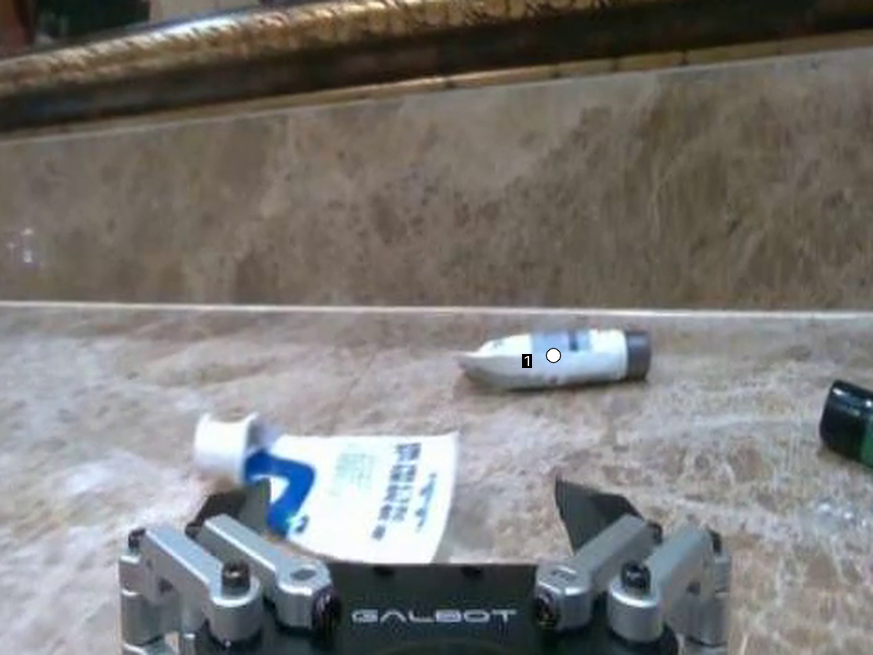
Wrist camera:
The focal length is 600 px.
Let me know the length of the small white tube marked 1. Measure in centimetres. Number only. 10.8
